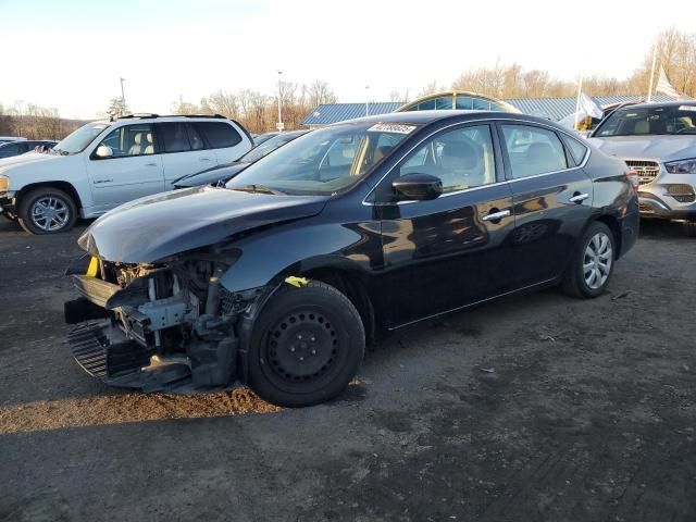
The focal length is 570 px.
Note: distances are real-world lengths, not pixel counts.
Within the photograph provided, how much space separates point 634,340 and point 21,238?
8771 mm

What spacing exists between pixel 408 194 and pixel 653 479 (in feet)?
6.50

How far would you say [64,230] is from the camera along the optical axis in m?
9.40

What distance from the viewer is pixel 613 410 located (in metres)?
3.27

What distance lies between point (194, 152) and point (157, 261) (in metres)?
7.57

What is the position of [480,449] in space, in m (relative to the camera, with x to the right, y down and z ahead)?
(0.68, 0.97, 2.90)

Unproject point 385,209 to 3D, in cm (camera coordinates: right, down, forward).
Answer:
(24, -33, 361)

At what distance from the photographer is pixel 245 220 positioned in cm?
322

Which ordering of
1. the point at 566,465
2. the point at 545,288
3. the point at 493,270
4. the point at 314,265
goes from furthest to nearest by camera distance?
the point at 545,288
the point at 493,270
the point at 314,265
the point at 566,465

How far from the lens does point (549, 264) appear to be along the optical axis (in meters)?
4.75

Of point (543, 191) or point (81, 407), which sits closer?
point (81, 407)

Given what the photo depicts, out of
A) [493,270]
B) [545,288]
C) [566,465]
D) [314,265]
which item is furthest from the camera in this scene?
[545,288]

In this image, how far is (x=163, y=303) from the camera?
122 inches

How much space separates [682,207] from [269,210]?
258 inches

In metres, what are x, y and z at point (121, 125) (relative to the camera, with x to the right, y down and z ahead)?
(-3.81, -2.27, 9.52)

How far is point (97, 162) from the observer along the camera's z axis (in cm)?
936

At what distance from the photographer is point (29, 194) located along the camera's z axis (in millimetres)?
9156

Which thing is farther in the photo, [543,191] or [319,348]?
[543,191]

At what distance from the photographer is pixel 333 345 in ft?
11.1

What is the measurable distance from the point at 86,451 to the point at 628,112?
9352mm

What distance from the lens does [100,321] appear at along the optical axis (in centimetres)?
379

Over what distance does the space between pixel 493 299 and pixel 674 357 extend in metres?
1.30

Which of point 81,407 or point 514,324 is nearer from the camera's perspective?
point 81,407
